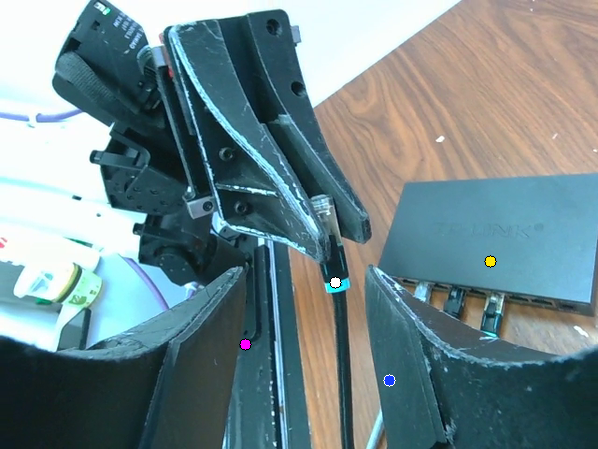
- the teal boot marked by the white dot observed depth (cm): 16.1
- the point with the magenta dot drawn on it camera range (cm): 42.0
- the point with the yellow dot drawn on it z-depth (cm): 27.6
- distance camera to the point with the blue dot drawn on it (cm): 10.0
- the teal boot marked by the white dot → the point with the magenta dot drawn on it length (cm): 29.2
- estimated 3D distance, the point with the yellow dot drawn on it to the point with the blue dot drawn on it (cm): 21.1
